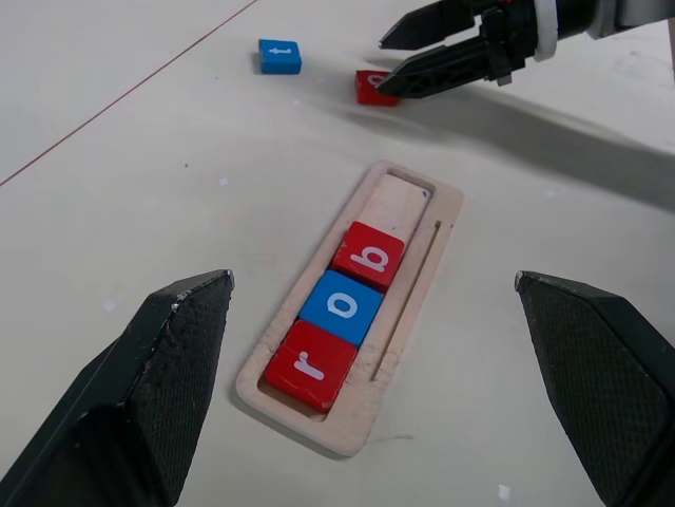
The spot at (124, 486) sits 6.0 centimeters from the camera.
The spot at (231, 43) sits 30.1 centimeters from the camera.
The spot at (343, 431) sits 16.5 centimeters from the camera.
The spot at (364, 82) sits 29.1 centimeters from the camera.
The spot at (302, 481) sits 15.5 centimeters from the camera.
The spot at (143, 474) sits 6.2 centimeters from the camera.
